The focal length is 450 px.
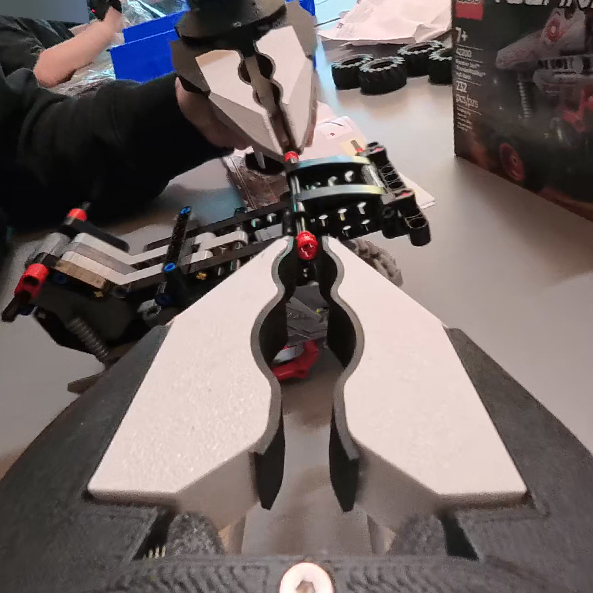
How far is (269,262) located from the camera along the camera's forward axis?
11.6 centimetres

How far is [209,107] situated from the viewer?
0.315 m

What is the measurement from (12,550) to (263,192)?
34.3 centimetres

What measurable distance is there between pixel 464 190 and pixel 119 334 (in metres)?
0.251

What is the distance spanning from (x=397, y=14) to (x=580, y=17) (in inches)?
18.80

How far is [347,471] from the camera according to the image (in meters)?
0.074

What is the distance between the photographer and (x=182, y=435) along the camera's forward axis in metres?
0.073

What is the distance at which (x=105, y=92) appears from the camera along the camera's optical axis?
0.383 metres

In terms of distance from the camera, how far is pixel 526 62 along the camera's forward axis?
0.837 feet

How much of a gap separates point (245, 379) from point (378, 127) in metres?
0.418

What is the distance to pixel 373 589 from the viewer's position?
0.167ft

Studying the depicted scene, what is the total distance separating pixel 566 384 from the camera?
0.189 meters

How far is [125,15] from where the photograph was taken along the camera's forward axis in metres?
0.991

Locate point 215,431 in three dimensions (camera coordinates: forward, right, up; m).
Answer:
(0.073, -0.013, -0.022)

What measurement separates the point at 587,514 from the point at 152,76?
684 millimetres

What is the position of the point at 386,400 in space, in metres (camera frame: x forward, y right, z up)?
(0.078, 0.016, -0.018)

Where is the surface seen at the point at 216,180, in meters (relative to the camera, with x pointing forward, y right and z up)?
(0.439, -0.078, 0.115)
